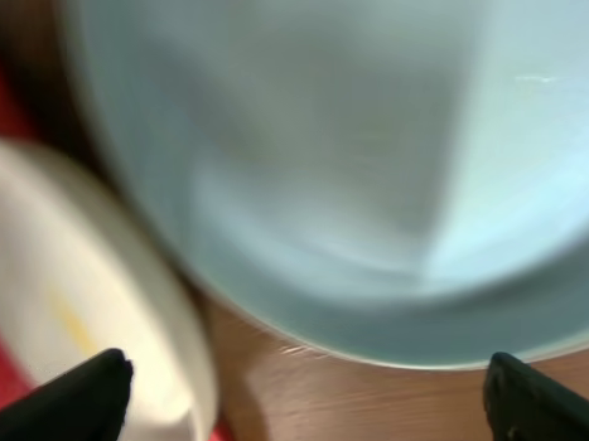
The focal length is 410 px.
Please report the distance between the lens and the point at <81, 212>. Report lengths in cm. ~15.7 centimetres
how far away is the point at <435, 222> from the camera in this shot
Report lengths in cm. ~13.1 centimetres
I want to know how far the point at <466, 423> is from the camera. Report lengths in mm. ~155 millimetres
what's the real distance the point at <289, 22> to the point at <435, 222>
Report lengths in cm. ~7.9 centimetres
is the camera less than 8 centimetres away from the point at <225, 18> no
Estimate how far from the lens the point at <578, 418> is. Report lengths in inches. ~2.4 inches
